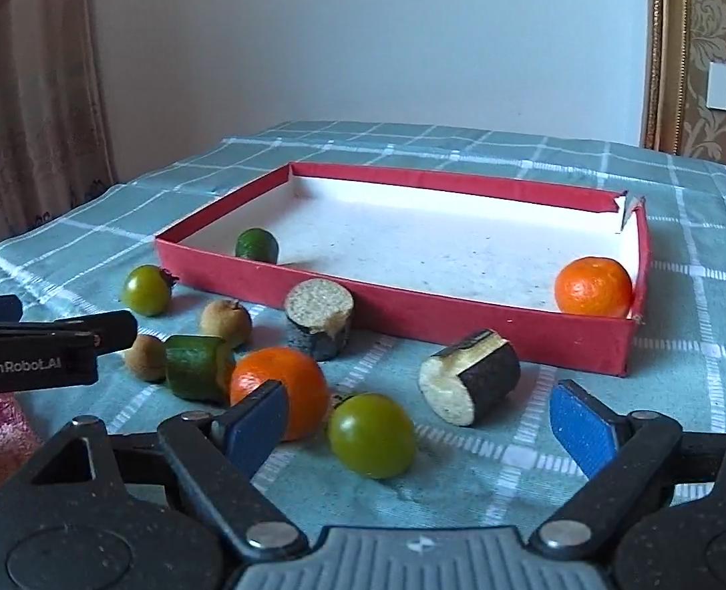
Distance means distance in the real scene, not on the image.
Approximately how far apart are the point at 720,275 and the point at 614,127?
2.172 feet

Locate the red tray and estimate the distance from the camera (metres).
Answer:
[425,316], 0.257 metres

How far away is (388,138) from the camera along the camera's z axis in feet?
2.306

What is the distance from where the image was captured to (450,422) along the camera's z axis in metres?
0.216

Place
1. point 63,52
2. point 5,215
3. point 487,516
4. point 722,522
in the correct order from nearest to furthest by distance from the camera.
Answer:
point 722,522, point 487,516, point 5,215, point 63,52

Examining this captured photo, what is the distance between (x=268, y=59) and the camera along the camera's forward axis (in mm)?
959

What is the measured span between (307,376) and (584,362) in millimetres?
135

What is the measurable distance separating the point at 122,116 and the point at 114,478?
124.7 centimetres

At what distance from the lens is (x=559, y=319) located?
0.735 ft

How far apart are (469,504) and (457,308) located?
10.1cm

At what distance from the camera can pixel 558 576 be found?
48mm

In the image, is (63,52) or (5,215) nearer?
(5,215)

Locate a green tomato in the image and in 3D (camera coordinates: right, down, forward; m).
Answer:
[146,290], at (-0.140, -0.001, 0.303)

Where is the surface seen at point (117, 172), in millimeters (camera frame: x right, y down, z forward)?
(-646, -306, 1161)

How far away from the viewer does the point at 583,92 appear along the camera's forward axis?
82.8 cm

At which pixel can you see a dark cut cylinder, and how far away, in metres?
[469,375], 0.200 metres

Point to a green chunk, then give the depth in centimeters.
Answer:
(198, 366), 22.6 centimeters

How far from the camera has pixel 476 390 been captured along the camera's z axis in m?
0.200

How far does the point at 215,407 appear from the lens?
0.233m

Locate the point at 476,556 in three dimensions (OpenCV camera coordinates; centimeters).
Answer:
(1.3, 3.2, 5.3)

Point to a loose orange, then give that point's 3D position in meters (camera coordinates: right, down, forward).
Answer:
(307, 390), at (-0.023, 0.040, 0.205)

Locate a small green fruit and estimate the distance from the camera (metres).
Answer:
(256,245), 0.327 metres
